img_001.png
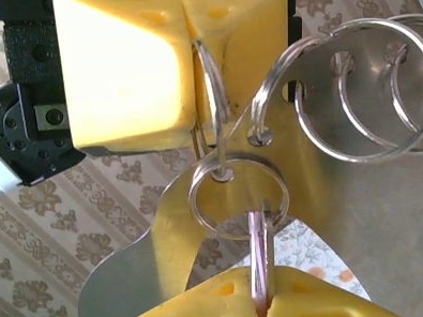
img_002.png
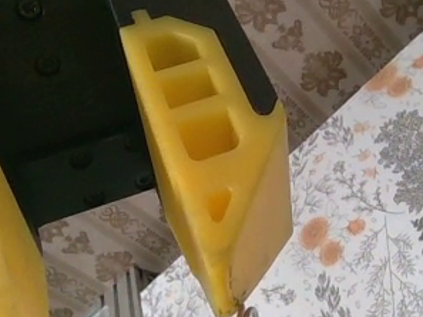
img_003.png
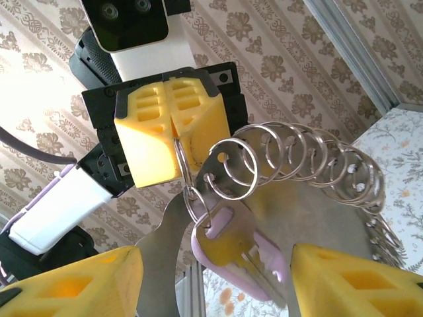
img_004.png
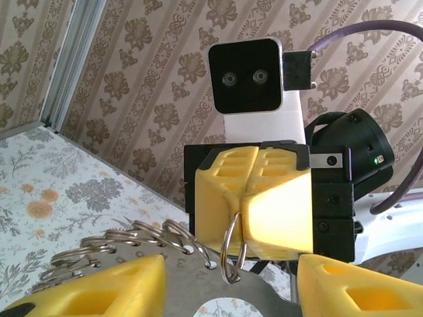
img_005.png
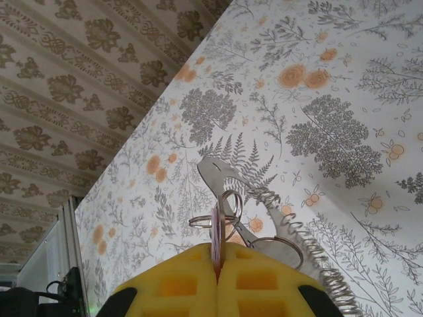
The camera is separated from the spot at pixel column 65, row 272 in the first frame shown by 0.789 meters.
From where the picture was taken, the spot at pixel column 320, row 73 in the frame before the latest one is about 0.630 meters away.
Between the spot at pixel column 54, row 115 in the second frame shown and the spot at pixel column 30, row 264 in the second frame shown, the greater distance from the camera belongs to the spot at pixel column 54, row 115 in the second frame shown.
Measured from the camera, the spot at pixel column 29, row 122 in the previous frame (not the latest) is 0.747 meters away.
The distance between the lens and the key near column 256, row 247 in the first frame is 0.080 meters.
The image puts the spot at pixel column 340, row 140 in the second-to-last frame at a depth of 0.237 meters.
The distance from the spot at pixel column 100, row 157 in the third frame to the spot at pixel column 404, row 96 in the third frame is 0.757 meters.
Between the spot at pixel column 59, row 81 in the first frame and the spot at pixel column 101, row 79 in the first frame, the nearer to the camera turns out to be the spot at pixel column 101, row 79 in the first frame.
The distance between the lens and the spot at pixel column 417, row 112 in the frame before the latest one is 0.616 meters.
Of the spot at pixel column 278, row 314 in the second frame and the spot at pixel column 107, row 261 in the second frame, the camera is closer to the spot at pixel column 278, row 314 in the second frame.
